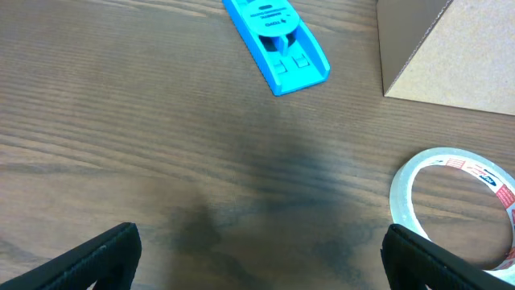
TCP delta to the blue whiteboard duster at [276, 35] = 0.02m to the right, 0.06m up and 0.17m forward
